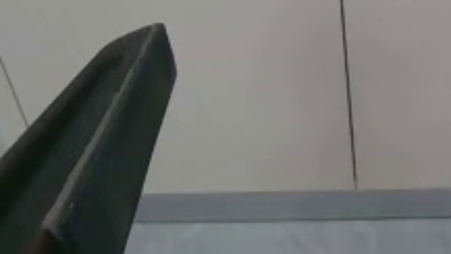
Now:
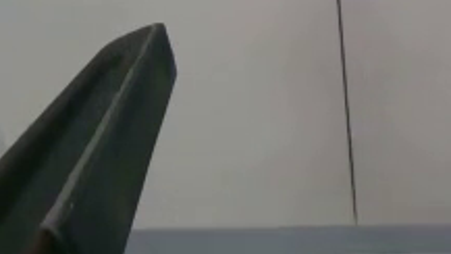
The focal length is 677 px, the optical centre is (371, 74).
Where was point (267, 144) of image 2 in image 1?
[272, 111]
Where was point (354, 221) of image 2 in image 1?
[354, 186]
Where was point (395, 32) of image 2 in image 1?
[392, 2]
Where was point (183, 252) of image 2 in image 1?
[192, 220]
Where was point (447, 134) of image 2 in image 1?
[442, 101]
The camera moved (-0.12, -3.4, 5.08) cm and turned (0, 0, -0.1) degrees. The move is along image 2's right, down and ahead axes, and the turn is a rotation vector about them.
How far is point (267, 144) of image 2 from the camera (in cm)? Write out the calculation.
In image 1: (272, 111)
Lens distortion: small
Corrected for the turn = (272, 111) rotated by (0, 0, 0.1) degrees = (272, 111)
Parallax in y = 111 - 144 = -33 px
Pixels from centre = 111 - 74 = 37 px
Depth = (focal length * move down - pixels from centre * move ahead) / parallax = (677 * (-3.4) - 37 * 5.08) / (-33) = (-2301.8 - 187.96) / (-33) = -2489.76 / (-33) = 75.4 cm
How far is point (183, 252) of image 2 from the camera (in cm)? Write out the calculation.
In image 1: (192, 220)
Lens distortion: small
Corrected for the turn = (192, 220) rotated by (0, 0, 0.1) degrees = (192, 220)
Parallax in y = 220 - 252 = -32 px
Pixels from centre = 220 - 74 = 146 px
Depth = (focal length * move down - pixels from centre * move ahead) / parallax = (677 * (-3.4) - 146 * 5.08) / (-32) = (-2301.8 - 741.68) / (-32) = -3043.48 / (-32) = 95.1 cm
